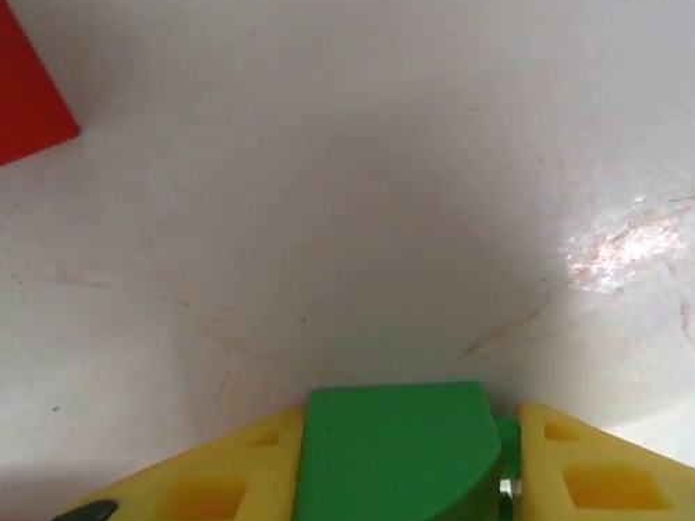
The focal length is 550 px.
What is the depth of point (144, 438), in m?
0.09
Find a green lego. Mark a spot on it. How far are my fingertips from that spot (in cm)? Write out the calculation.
Where the fingertips would meet: pixel (411, 439), depth ≈ 9.4 cm
Green lego: pixel (394, 460), depth ≈ 7.4 cm
Forward = object depth - fingertip depth = 7.4 - 9.4 = -2.0 cm
Right of the fingertips ≈ -0.3 cm
Down from the fingertips ≈ -0.4 cm
Total distance = sqrt(forward^2 + right^2 + down^2) = sqrt((-2.0)^2 + (-0.3)^2 + (-0.4)^2) = 2.1 cm
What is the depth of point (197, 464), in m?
0.07
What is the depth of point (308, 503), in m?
0.07
